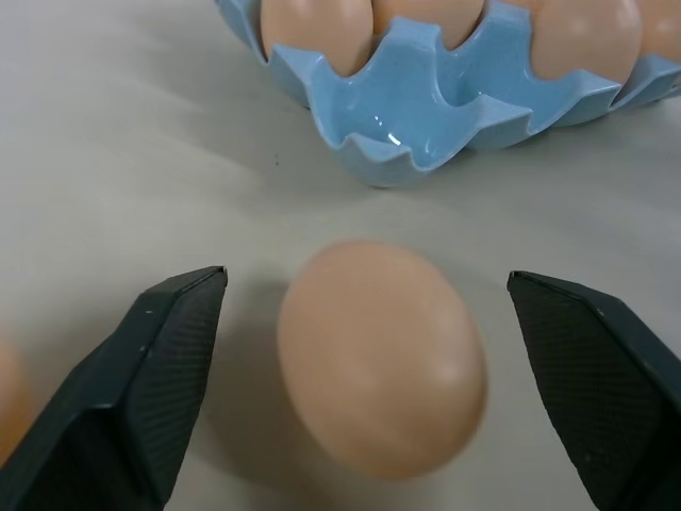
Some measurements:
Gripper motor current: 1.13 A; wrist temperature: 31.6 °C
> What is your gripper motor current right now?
My gripper motor current is 1.13 A.
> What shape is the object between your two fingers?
Oval, like an egg.
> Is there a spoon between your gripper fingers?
No, there isn't.
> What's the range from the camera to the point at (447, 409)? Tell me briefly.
The point at (447, 409) appears at a camera distance of 2.7 in.
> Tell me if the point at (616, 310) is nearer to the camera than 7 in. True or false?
true
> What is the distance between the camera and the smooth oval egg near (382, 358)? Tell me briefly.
Along the camera's viewing axis, the smooth oval egg near (382, 358) is 2.8 in out.
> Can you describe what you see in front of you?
A brown egg rests on a pale surface between my two dark, ridged gripper fingers. Behind it is a glossy light blue holder with several more brown eggs in it and some empty space at the near end. Part of another rounded, orange-brown object shows at the left edge.
